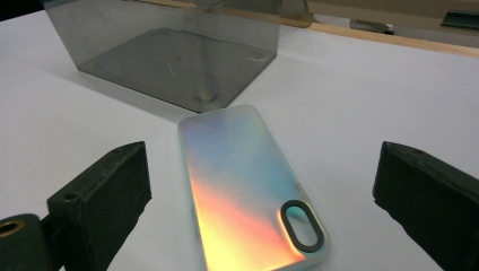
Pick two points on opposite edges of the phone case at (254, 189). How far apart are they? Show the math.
Real size ≈ 7.5 cm
Endpoints: (193, 205), (295, 180)
Apparent size = √((295 − 193)² + (205 − 180)²) = 105 px
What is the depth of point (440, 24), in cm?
109.3
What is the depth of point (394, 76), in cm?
28.4
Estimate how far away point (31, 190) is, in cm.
18.2
